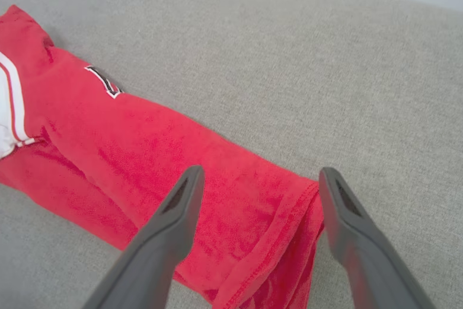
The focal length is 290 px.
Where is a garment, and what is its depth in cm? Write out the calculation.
Pixel: (133, 147)
Edge pixels: (105, 241), (179, 113)
Span in the image = √((179 − 105)² + (241 − 113)²) = 148 px
Real span ≈ 12.0 cm
Distance from the camera = focal length × real span / span in the image = 290 × 12.0 / 148 = 23.5 cm
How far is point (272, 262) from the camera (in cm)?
18.8
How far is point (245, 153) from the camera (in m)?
0.243
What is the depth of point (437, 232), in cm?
21.5
